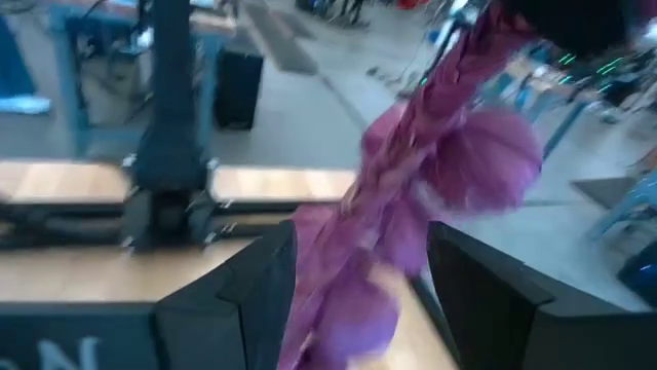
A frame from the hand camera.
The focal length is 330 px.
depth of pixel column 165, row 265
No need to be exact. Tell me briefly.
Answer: About 0.5m from the camera.
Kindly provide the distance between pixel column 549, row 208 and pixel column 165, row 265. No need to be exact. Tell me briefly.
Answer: ~3.1m
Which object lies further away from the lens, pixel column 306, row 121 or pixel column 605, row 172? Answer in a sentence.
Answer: I think pixel column 605, row 172.
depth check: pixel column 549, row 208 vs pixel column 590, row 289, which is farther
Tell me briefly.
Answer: Pixel column 549, row 208, by depth.
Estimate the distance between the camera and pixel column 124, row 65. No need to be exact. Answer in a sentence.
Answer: It's roughly 2.3m from the lens.
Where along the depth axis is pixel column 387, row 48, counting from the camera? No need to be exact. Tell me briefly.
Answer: Roughly 5.2m.
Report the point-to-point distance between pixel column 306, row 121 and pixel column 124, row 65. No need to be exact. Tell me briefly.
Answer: Estimated: 1.4m.
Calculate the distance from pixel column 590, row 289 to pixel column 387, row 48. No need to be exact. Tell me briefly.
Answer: Close to 4.2m.
